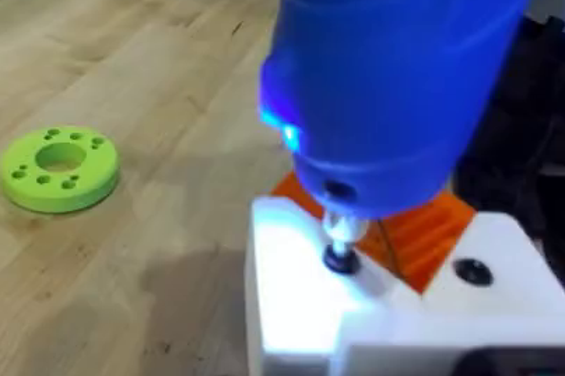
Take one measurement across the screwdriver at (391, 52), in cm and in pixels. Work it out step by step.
True span ~ 5.6 cm
Endpoints: (274, 32), (498, 72)
Apparent span = sqrt((498 - 274)**2 + (72 - 32)**2) = 228 px
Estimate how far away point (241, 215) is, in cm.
40.2
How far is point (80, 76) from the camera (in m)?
0.543
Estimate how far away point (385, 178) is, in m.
0.135
